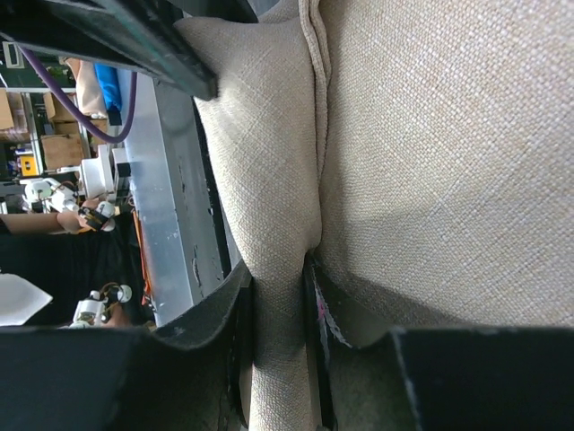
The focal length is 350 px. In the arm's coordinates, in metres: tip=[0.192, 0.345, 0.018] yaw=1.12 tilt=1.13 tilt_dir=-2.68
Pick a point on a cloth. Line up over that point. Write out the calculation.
Cloth: pixel (433, 193)
Going straight down, the gripper lands at: (304, 259)
Offset right in the image ≈ 0.062 m
Offset up in the image ≈ 0.041 m
Image right, in the arm's axes = (cos(yaw), sin(yaw)) = (cos(1.12), sin(1.12)) = (0.436, 0.900)
Image up, in the arm's axes = (-sin(yaw), cos(yaw)) = (-0.900, 0.436)
Move = offset right × image right + offset up × image up = 0.062 × (0.436, 0.900) + 0.041 × (-0.900, 0.436) = (-0.010, 0.074) m
New position = tip + move = (0.192, 0.345) + (-0.010, 0.074) = (0.182, 0.419) m
Distance to move = √((-0.010)² + 0.074²) = 0.075 m
Already lined up (within 0.02 m)? 0.075 ≥ 0.02, so no
